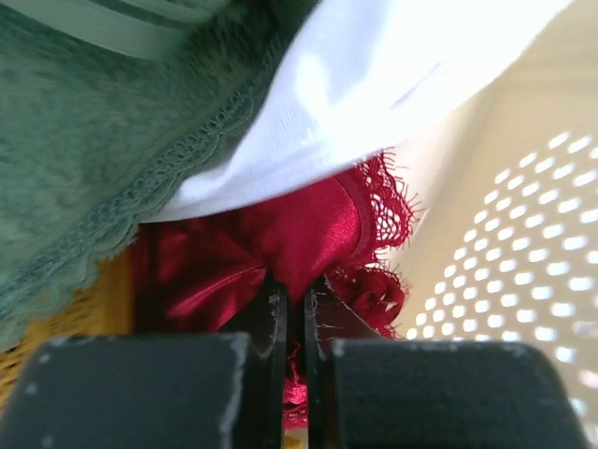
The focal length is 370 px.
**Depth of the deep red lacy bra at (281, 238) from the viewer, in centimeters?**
It's 11.7 cm away.

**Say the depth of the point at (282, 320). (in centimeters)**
Maybe 8.7 cm.

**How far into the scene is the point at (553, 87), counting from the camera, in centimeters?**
15.0 cm from the camera.

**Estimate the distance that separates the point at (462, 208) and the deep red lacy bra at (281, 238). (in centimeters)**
The distance is about 11.1 cm.

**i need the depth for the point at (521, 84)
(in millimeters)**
I'd estimate 167 mm.

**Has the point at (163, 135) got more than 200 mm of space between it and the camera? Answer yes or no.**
no

